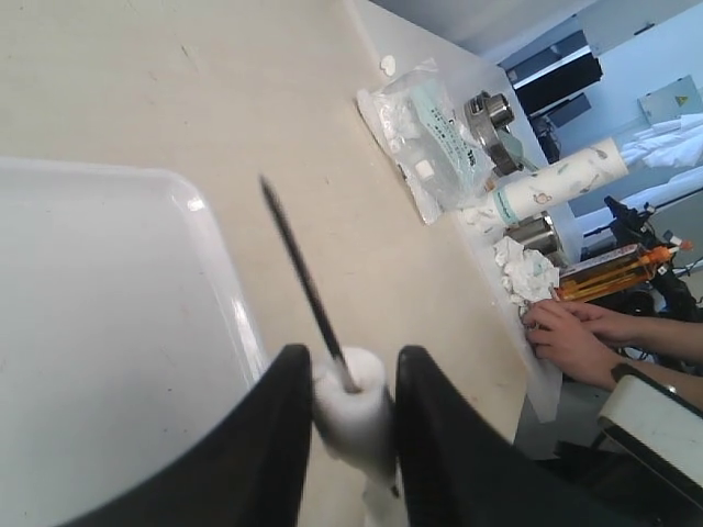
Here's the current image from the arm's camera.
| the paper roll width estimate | 6.2 cm |
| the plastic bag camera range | 78.5 cm |
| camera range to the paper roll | 86.1 cm |
